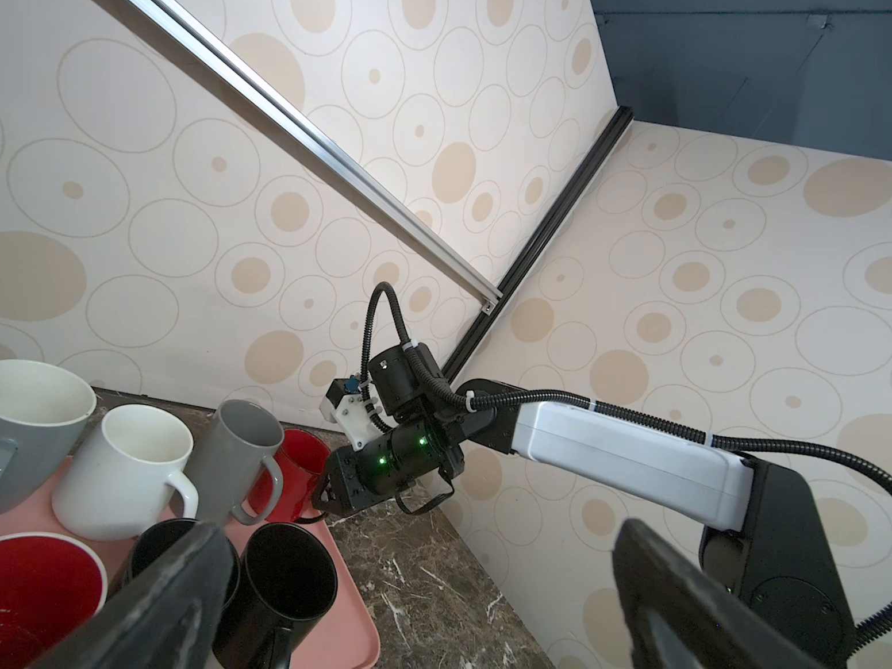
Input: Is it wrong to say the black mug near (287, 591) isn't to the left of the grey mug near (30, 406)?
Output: no
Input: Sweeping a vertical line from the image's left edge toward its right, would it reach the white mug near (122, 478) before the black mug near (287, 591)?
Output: yes
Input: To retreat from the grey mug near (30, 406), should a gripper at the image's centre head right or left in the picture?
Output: right
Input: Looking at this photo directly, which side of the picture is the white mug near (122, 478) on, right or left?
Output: left
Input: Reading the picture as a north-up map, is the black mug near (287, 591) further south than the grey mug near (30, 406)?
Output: yes
